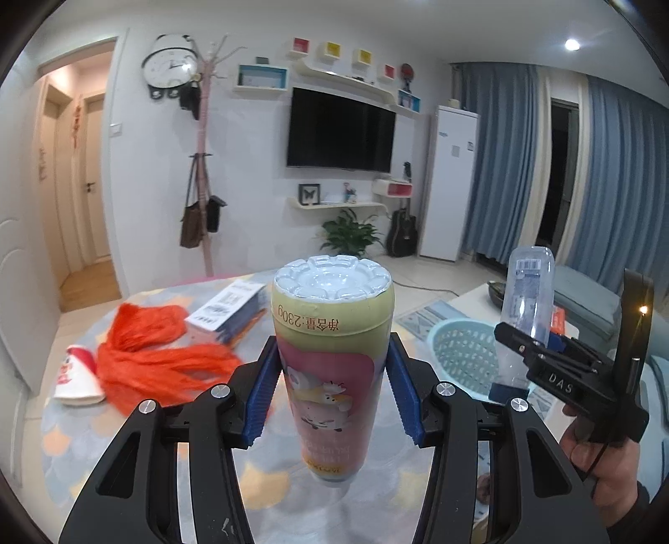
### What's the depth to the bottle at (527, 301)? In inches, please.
Maybe 7.4 in.

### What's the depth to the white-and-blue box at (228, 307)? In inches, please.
Maybe 12.6 in.

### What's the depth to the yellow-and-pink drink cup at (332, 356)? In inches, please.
Maybe 3.3 in.

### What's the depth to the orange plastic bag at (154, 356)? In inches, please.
Maybe 8.6 in.

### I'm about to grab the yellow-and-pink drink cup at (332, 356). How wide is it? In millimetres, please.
I'd estimate 41 mm.

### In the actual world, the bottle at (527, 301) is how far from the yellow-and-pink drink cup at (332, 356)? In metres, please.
roughly 0.207 m

